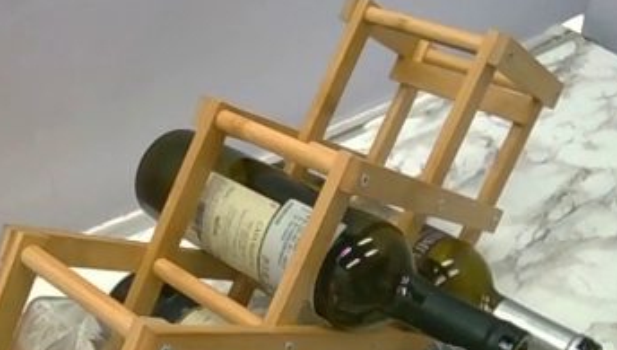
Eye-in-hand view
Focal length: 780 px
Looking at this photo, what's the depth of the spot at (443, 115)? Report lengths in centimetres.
87.3 cm

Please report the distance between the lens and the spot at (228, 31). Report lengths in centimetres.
75.6 cm

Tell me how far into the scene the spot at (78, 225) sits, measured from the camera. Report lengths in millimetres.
771 mm

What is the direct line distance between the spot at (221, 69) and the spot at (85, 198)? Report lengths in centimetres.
18.5 cm

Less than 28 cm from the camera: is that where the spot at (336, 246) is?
No

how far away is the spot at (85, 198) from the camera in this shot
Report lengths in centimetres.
76.0 cm

